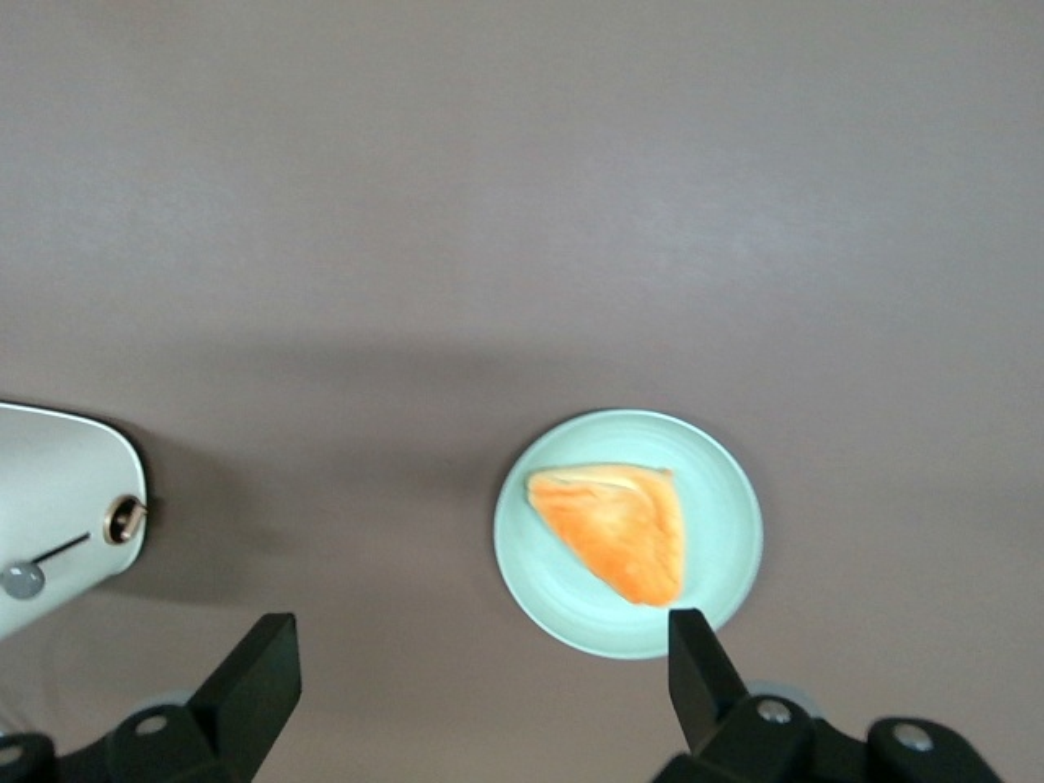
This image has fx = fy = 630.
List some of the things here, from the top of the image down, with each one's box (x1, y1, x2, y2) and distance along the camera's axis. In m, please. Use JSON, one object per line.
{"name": "light blue plate", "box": [494, 409, 763, 659], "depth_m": 0.486}
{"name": "orange bread slice", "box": [527, 465, 683, 607], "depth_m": 0.457}

